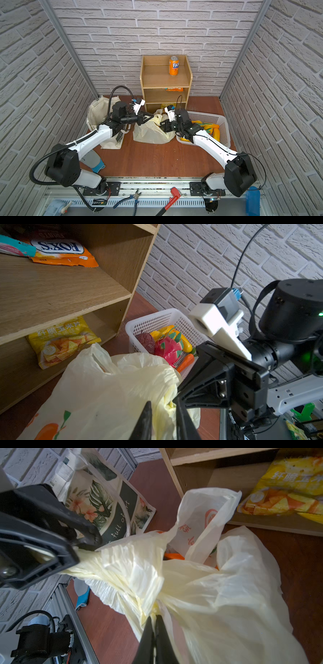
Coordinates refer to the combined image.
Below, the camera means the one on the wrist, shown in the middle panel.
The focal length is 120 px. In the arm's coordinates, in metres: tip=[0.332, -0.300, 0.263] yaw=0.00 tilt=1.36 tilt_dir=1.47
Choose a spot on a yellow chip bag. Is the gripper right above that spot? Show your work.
Yellow chip bag: pixel (60, 339)
Spot straight below the gripper: (132, 435)
Error right in the picture ≈ -0.176 m
Error up in the picture ≈ 0.177 m
Picture right, in the arm's axes = (cos(yaw), sin(yaw)) = (cos(0.00), sin(0.00)) = (1.000, 0.000)
Picture up, in the arm's axes = (-sin(yaw), cos(yaw)) = (0.000, 1.000)
Move = error right * picture right + error up * picture up = -0.176 * (1.000, 0.000) + 0.177 * (0.000, 1.000) = (-0.176, 0.177) m
New position = tip + move = (0.332, -0.300) + (-0.176, 0.177) = (0.156, -0.123) m
Distance to move = sqrt((-0.176)^2 + 0.177^2) = 0.250 m
Lined up (within 0.02 m)? 0.250 >= 0.02, so no
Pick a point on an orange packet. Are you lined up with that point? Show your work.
Orange packet: pixel (60, 252)
Spot straight below the gripper: (132, 435)
Error right in the picture ≈ -0.225 m
Error up in the picture ≈ 0.270 m
Picture right, in the arm's axes = (cos(yaw), sin(yaw)) = (cos(0.00), sin(0.00)) = (1.000, 0.000)
Picture up, in the arm's axes = (-sin(yaw), cos(yaw)) = (0.000, 1.000)
Move = error right * picture right + error up * picture up = -0.225 * (1.000, 0.000) + 0.270 * (0.000, 1.000) = (-0.225, 0.270) m
New position = tip + move = (0.332, -0.300) + (-0.225, 0.270) = (0.107, -0.030) m
Distance to move = sqrt((-0.225)^2 + 0.270^2) = 0.351 m
Lined up (within 0.02 m)? 0.351 >= 0.02, so no
